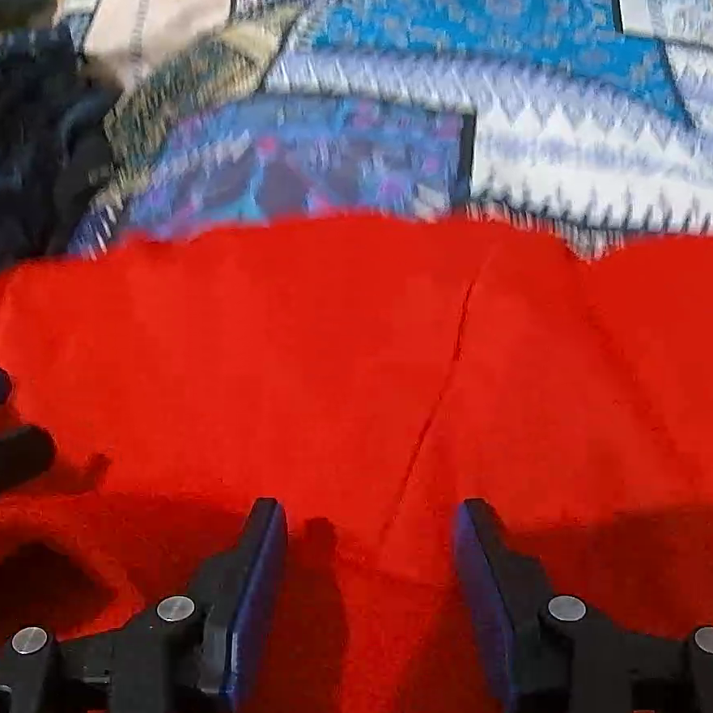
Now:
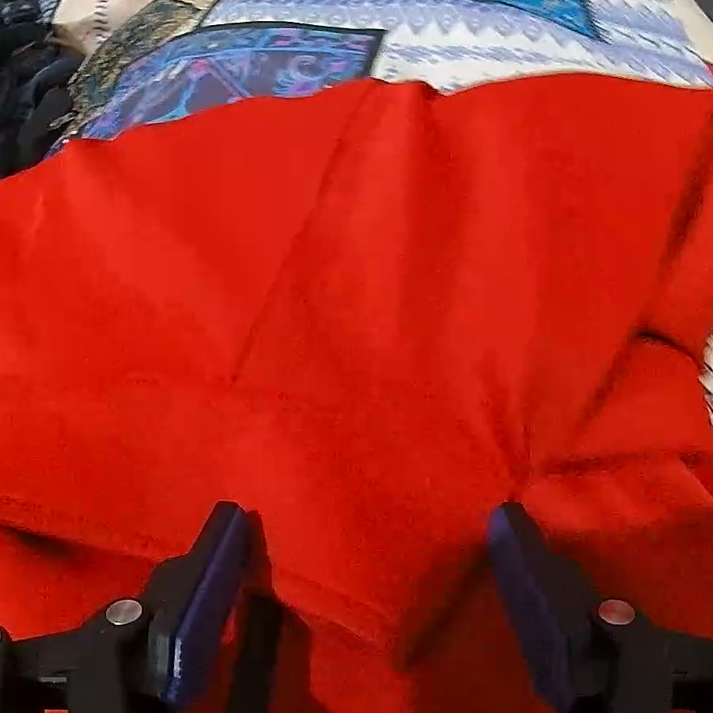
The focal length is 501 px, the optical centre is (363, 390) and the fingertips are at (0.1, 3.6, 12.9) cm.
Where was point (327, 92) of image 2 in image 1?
[444, 223]
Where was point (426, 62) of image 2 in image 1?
[526, 161]
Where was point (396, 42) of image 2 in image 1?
[490, 132]
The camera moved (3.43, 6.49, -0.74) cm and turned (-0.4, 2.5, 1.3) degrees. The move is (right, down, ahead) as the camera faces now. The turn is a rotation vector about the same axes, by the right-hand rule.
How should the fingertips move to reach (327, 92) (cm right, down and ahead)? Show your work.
Same point in image 1: (444, 223)
Lens distortion: too large to triangulate
Estimated depth ≈ 16.7 cm
Right of the camera ≈ -1.4 cm
Down from the camera ≈ -11.4 cm
Offset = (right, down, depth) - fingertips = (-1.4, -11.4, 16.7) - (0.1, 3.6, 12.9) = (-1.5, -15.0, 3.8) cm
Between the fingers? no
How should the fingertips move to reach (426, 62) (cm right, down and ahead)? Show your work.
Same point in image 1: (526, 161)
Lens distortion: too large to triangulate
Estimated depth ≈ 23.2 cm
Right of the camera ≈ 3.5 cm
Down from the camera ≈ -18.1 cm
Offset = (right, down, depth) - fingertips = (3.5, -18.1, 23.2) - (0.1, 3.6, 12.9) = (3.4, -21.7, 10.3) cm
Between the fingers? no
